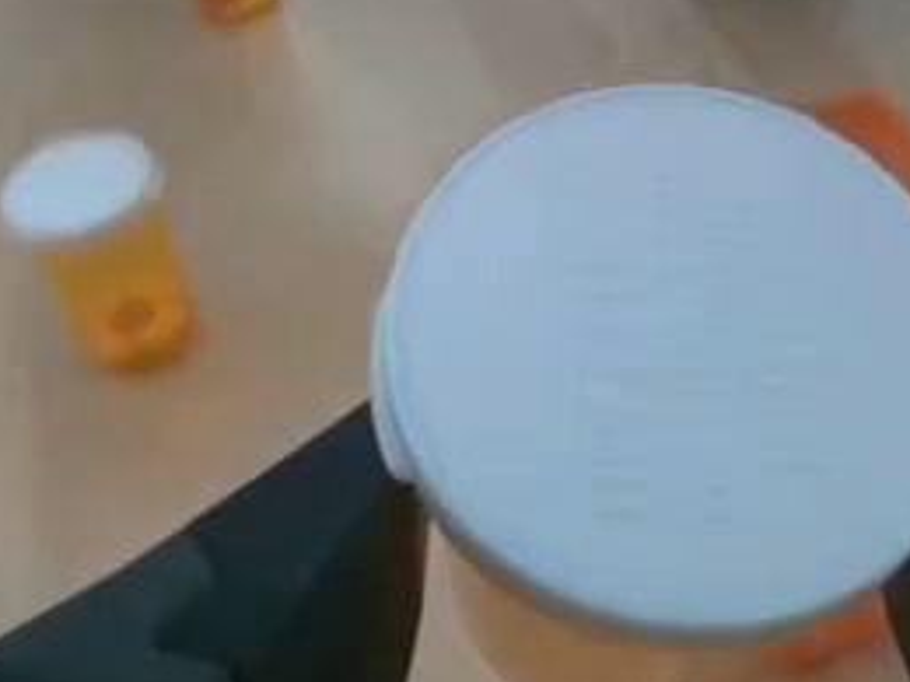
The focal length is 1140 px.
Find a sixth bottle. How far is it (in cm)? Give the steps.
Pixel: (680, 396)
Edges: (558, 104), (792, 643)
Apparent size = √((792 − 558)² + (643 − 104)²) = 588 px
Real size ≈ 4.6 cm
Depth = focal length × real size ÷ apparent size = 1140 × 4.6 ÷ 588 = 8.9 cm
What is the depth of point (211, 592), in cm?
6.6
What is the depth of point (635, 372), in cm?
8.5
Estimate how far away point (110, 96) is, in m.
0.470
